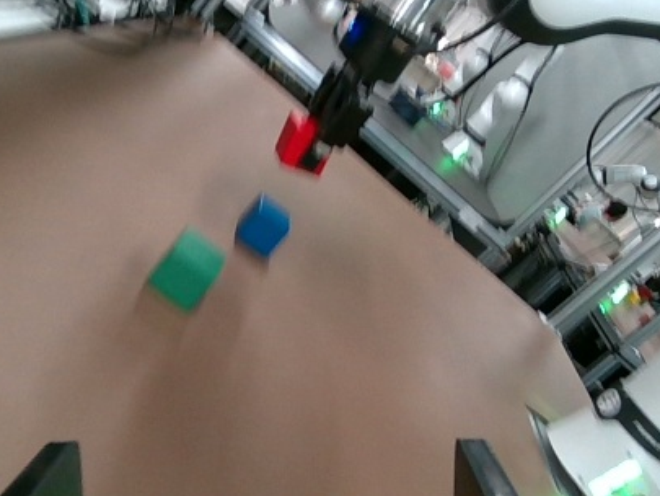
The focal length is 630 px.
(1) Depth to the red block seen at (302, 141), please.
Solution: 64.7 cm.
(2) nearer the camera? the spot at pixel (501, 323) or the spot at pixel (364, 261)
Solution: The spot at pixel (364, 261).
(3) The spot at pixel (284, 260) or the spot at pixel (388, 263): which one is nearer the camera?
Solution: The spot at pixel (284, 260).
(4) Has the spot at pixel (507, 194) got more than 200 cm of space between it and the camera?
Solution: Yep.
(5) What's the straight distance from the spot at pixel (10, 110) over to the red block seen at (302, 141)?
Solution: 30.8 cm.
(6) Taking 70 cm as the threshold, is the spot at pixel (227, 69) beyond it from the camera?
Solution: Yep.
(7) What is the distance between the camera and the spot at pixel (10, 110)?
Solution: 64.1 cm.
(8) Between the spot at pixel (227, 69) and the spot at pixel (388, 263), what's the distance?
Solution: 57.3 cm.
